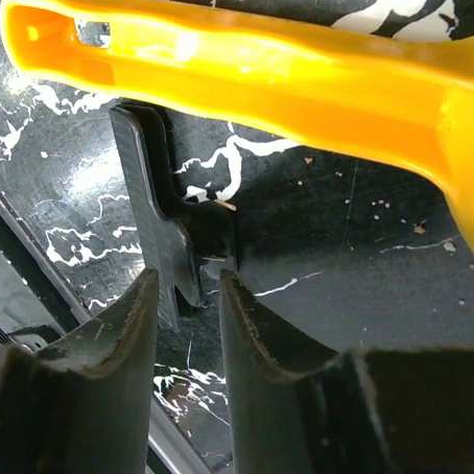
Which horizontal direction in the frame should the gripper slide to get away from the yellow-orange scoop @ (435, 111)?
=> left
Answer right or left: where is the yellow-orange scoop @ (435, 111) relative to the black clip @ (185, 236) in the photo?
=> right
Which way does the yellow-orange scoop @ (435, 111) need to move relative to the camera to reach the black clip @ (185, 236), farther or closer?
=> farther
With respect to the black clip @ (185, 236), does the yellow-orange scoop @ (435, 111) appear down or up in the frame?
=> up
